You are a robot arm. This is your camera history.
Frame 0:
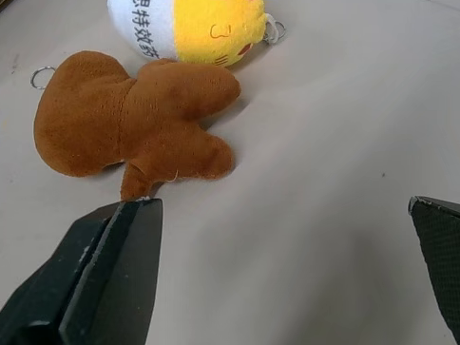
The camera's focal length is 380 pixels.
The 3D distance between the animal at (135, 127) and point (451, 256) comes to 14.6cm.
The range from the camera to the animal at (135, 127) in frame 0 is 18.4cm.
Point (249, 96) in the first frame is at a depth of 21.9cm.
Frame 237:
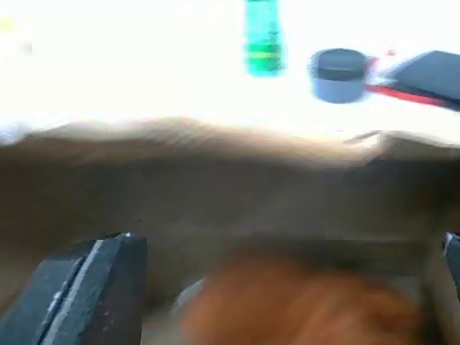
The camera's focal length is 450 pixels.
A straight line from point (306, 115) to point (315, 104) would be 2.7cm long.
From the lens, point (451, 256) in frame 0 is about 8.2cm away.
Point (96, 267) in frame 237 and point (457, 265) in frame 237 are 7.4cm apart.
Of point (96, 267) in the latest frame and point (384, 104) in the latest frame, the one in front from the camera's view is point (96, 267) in the latest frame.
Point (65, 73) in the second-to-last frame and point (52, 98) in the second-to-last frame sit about 1.5cm from each other.
